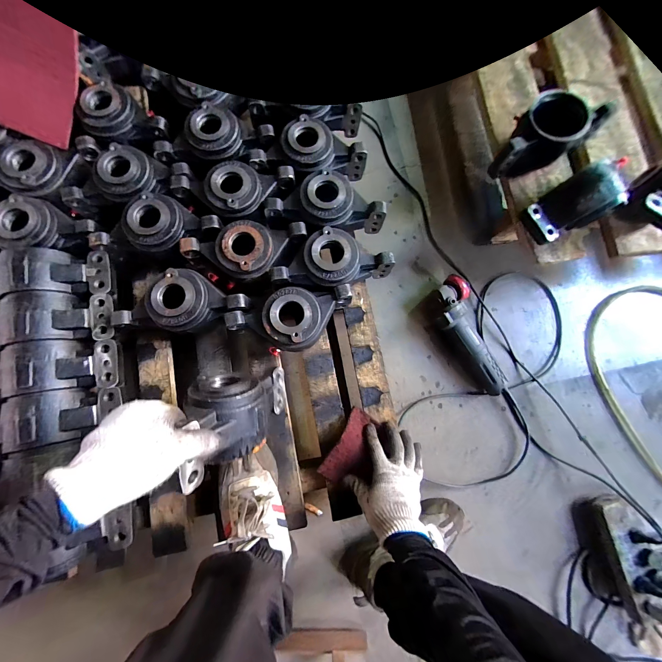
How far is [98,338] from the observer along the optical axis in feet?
1.576

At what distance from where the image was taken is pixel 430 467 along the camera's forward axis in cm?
62.5

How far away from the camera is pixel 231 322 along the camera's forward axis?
1.564 feet

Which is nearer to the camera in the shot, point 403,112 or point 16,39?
point 16,39

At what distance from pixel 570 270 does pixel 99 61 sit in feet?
3.655

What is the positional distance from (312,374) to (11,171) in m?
0.645

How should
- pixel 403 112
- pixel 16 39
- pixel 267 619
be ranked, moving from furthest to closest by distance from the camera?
pixel 403 112
pixel 16 39
pixel 267 619

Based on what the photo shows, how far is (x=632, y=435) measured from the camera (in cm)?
59.7

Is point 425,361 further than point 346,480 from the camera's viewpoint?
Yes

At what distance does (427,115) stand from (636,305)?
2.209 ft

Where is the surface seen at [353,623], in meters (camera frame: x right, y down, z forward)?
(0.046, 0.589, 0.562)

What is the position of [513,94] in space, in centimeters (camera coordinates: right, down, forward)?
(41.9, -54.2, 64.0)

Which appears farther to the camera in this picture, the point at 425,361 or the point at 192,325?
the point at 425,361

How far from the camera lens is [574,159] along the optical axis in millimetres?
592

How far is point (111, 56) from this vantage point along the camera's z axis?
0.576m

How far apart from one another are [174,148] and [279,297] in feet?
1.187

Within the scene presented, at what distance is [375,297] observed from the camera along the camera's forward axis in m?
0.677

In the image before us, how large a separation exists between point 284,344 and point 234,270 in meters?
0.157

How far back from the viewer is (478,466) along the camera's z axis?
61.5 cm

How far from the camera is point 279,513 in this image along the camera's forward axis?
45.7cm

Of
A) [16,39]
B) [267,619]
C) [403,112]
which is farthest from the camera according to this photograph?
[403,112]

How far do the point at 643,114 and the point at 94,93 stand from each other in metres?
1.111

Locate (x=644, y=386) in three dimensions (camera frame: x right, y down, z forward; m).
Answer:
(0.676, 0.119, 0.601)
